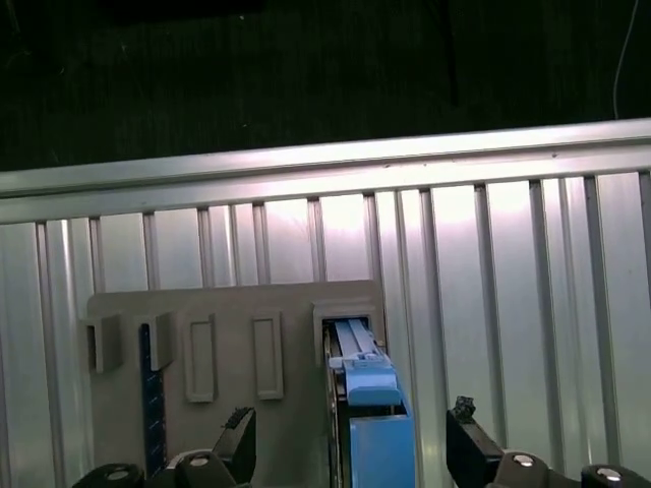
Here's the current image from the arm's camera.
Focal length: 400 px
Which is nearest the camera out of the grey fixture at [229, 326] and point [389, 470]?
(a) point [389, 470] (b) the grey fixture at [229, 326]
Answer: a
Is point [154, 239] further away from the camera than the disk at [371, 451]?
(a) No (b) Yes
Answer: b
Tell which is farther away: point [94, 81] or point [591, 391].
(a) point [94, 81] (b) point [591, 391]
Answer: a
